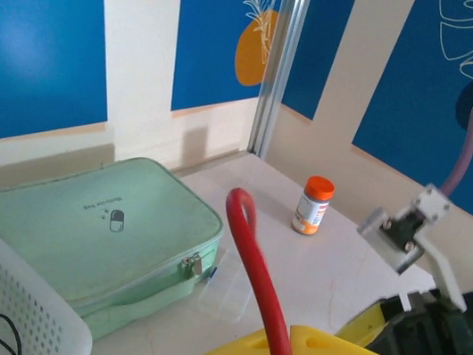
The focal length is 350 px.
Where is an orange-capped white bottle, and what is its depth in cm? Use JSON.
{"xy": [319, 189], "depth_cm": 63.2}
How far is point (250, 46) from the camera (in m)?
0.727
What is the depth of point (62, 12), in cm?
44.0
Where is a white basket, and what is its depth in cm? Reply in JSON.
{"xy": [55, 336], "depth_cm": 33.6}
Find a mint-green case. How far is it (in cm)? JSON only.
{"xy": [119, 236], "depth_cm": 44.6}
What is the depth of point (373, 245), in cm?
22.3
